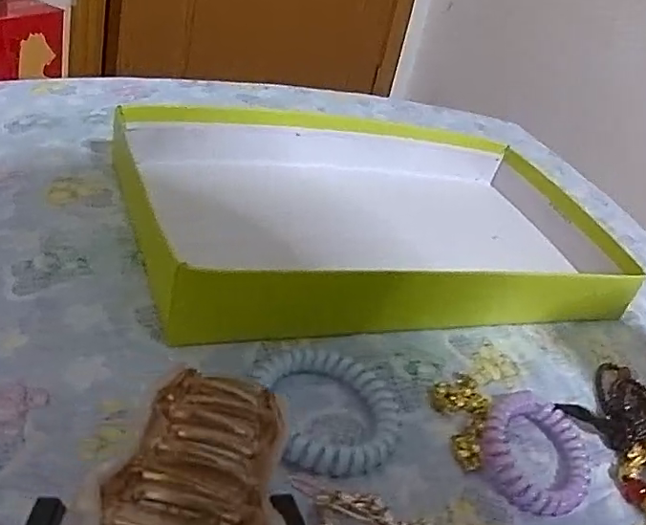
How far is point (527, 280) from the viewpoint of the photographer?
258mm

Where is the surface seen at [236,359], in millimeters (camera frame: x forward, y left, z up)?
(204, 30, -34)

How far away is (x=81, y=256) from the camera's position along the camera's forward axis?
8.96 inches

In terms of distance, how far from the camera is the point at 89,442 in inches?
6.14

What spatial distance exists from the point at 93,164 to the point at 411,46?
143.6 cm

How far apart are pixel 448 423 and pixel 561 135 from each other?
4.375 feet

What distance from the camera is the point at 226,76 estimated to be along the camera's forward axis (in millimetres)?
1160

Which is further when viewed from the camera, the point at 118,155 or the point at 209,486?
the point at 118,155

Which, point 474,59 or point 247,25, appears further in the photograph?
point 474,59

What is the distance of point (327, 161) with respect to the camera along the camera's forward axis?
0.361m

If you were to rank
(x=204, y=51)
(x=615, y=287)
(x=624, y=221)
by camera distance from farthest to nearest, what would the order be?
1. (x=204, y=51)
2. (x=624, y=221)
3. (x=615, y=287)

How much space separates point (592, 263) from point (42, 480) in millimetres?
335

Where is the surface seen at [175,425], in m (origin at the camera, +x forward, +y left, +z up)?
(0.113, 0.030, -0.033)

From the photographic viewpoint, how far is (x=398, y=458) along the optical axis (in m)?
0.189

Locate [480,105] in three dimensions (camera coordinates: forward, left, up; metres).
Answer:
(1.503, -0.435, 0.421)

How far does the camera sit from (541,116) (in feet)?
4.555

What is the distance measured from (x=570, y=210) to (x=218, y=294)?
0.274 m

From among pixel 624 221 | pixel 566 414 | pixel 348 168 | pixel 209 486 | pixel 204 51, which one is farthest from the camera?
pixel 204 51

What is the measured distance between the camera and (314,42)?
1293mm

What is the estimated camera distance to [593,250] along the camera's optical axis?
1.150 ft

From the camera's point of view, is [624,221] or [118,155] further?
[624,221]

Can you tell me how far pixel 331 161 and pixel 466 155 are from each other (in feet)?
0.355

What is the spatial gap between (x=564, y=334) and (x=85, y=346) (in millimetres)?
235
